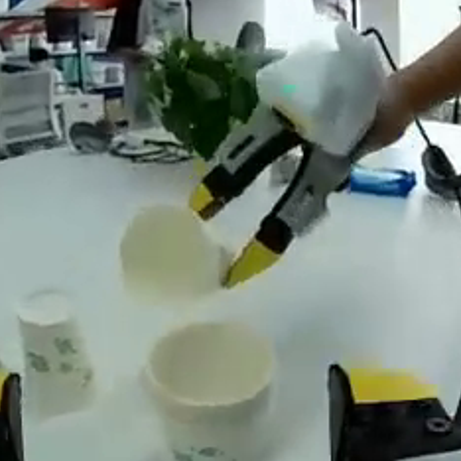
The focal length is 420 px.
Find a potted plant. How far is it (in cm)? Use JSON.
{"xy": [203, 91], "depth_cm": 81.2}
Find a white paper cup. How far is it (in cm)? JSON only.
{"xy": [211, 367], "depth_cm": 23.6}
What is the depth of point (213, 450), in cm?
20.8
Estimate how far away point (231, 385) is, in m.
0.211
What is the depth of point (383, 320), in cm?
39.2
